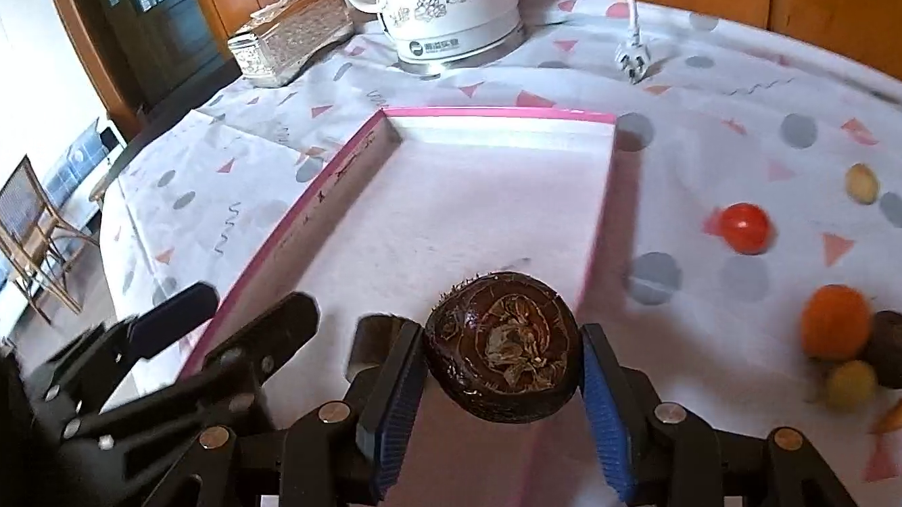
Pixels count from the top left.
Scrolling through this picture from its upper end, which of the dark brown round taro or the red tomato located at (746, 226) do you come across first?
the red tomato
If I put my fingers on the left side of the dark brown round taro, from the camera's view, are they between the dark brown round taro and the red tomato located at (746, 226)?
no
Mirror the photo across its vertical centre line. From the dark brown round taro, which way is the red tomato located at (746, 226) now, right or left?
left
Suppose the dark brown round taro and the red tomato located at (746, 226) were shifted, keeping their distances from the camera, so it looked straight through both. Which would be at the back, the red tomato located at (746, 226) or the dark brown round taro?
the red tomato
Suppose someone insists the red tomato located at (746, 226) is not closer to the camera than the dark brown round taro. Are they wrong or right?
right
